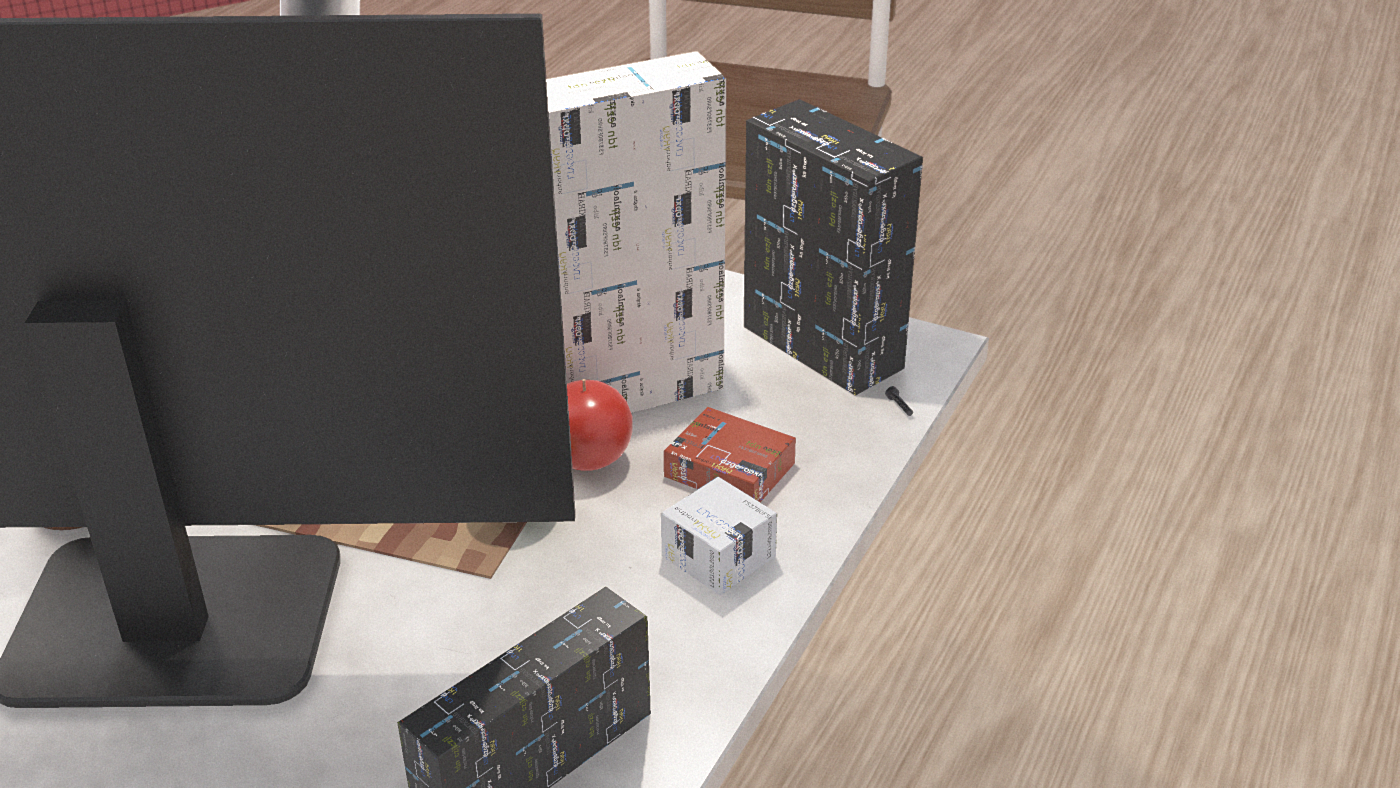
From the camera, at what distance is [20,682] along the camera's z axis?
1.08 meters

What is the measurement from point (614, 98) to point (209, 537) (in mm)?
456

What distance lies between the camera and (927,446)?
132.8cm

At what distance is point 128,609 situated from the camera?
3.574 feet

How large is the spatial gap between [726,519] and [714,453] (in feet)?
0.33

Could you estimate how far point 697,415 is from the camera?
133.9 centimetres

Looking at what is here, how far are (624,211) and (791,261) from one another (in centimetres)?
19.4

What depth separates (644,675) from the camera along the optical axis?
1.04 m

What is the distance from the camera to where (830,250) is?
130.8 cm

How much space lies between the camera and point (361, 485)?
3.480 feet

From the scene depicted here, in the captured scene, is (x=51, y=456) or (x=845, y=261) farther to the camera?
(x=845, y=261)

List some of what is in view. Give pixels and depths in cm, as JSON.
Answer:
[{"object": "box", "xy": [829, 243], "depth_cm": 130.5}]

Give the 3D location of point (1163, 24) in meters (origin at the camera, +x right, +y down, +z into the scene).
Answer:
(1.177, -0.938, 3.968)

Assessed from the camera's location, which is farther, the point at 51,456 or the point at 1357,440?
the point at 1357,440

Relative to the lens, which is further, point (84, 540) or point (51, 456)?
point (84, 540)

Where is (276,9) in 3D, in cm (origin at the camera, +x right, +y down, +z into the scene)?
(-110.4, -100.2, 407.4)

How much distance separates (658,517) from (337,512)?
10.52 inches

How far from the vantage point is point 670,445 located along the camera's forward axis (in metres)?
1.26
